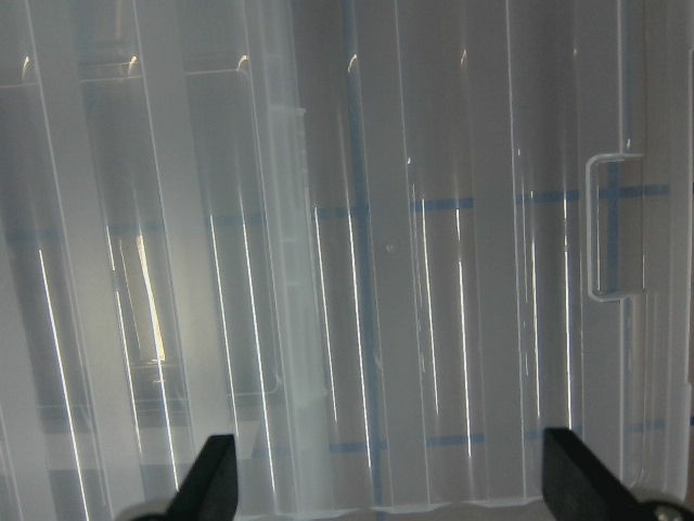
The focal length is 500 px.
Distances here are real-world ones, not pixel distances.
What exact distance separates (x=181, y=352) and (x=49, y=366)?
13.1cm

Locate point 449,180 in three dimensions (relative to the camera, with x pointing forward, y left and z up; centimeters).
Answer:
(46.9, -9.3, 7.4)

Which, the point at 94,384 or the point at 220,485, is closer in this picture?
the point at 220,485

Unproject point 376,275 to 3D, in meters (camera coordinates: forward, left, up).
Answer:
(0.482, -0.026, -0.014)

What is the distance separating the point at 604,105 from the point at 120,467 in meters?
0.584

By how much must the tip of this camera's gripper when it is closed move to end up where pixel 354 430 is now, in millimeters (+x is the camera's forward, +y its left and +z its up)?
(346, 7, -113)

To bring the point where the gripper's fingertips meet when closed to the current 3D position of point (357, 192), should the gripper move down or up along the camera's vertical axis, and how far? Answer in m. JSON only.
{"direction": "up", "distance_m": 0.121}

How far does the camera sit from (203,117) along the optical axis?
45.7 cm

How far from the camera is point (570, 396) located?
504 millimetres

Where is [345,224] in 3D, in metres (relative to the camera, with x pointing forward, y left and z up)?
(0.474, 0.004, 0.034)

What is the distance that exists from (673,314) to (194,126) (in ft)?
1.611

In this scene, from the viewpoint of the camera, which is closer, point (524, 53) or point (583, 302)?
point (524, 53)

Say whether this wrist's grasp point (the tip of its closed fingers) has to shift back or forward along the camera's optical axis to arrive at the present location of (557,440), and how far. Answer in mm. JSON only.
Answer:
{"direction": "back", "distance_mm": 25}

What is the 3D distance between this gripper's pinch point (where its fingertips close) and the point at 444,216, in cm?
33.8

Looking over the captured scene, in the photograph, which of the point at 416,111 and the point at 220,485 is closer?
the point at 220,485

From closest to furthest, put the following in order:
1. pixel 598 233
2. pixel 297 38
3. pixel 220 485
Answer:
pixel 220 485 < pixel 297 38 < pixel 598 233

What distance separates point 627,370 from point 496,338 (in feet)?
0.450

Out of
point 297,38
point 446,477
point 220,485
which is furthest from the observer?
point 446,477

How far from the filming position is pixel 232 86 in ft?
1.485

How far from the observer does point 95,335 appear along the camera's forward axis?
0.488 meters

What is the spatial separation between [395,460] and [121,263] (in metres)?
0.332

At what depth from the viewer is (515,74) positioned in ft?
1.492

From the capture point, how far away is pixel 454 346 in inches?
19.45

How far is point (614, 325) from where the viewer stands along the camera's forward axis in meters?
0.492

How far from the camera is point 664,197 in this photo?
1.553 ft

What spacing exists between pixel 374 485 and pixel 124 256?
336 mm

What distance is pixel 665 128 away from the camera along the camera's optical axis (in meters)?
0.464
